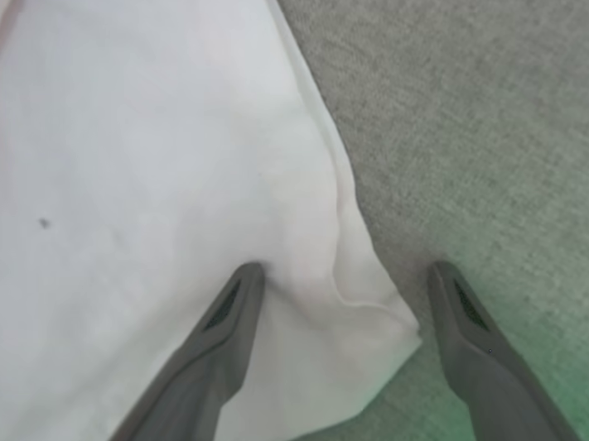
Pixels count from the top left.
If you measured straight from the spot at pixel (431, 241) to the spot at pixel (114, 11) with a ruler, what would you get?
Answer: 10.1 cm
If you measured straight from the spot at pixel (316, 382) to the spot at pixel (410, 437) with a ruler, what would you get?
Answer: 2.5 cm
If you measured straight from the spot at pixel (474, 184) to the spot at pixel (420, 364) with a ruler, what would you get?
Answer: 4.5 cm
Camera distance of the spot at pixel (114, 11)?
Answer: 10.9 cm
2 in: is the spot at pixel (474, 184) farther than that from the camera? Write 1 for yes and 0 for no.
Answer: 1
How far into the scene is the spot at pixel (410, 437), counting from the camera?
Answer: 9.4 cm
